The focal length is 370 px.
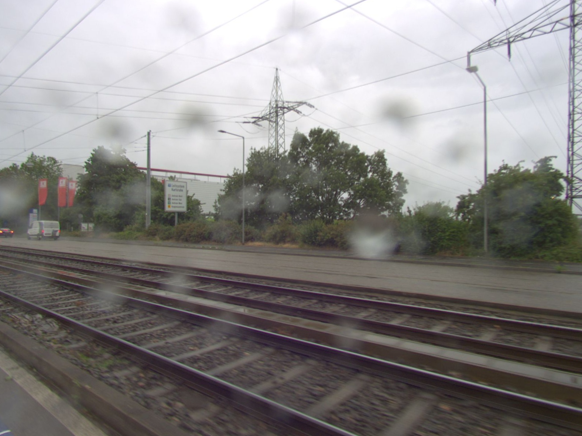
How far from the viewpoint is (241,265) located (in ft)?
49.1

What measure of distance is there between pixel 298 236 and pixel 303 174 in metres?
8.20

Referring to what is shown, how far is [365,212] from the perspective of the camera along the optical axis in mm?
36877

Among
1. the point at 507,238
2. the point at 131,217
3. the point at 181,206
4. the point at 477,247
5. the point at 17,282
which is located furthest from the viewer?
the point at 131,217

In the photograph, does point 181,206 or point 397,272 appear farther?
point 181,206

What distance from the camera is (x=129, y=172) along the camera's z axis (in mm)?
58168

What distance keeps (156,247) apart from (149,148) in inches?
525

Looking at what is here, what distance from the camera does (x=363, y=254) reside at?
2160 cm

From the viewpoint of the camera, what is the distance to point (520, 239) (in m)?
17.9

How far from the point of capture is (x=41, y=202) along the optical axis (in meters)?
60.1

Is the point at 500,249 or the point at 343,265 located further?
the point at 500,249

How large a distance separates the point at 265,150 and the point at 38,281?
29.9 metres

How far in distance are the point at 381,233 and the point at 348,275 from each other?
10574mm

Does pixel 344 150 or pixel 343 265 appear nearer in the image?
pixel 343 265

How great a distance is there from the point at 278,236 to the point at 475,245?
12.9 metres

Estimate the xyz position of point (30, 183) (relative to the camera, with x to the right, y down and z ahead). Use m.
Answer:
(-48.27, -6.27, 65.06)

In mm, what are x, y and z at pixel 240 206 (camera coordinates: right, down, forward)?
(-4931, -1082, 35693)

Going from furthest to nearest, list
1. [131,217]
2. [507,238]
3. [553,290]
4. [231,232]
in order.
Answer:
1. [131,217]
2. [231,232]
3. [507,238]
4. [553,290]

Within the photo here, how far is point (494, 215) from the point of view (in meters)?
18.8

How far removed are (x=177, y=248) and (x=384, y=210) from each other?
17.7m

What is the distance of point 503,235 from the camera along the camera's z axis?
1826 centimetres

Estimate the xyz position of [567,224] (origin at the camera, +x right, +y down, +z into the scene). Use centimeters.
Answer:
(1275, 29, 1804)

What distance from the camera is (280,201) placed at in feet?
107
